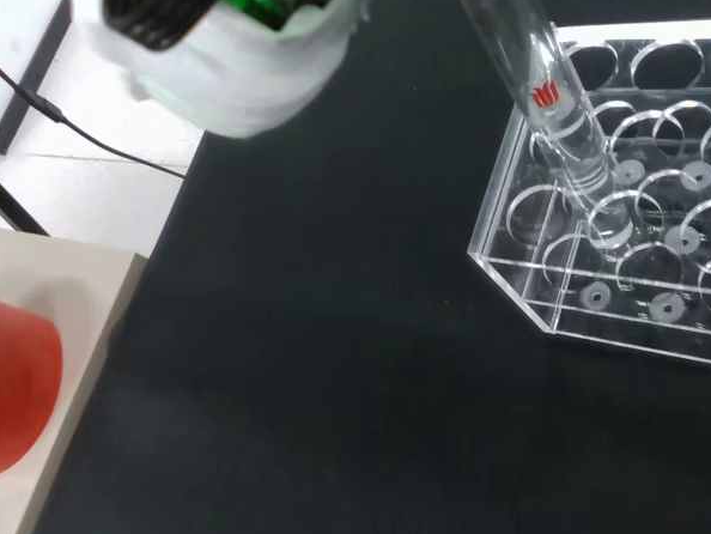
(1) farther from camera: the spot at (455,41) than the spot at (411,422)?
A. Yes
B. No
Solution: A. Yes
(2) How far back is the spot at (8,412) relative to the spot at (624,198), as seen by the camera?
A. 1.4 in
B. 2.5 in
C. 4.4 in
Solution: C. 4.4 in
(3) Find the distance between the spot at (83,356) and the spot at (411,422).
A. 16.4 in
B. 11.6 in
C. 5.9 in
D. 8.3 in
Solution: D. 8.3 in
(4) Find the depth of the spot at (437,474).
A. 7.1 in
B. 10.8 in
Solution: B. 10.8 in
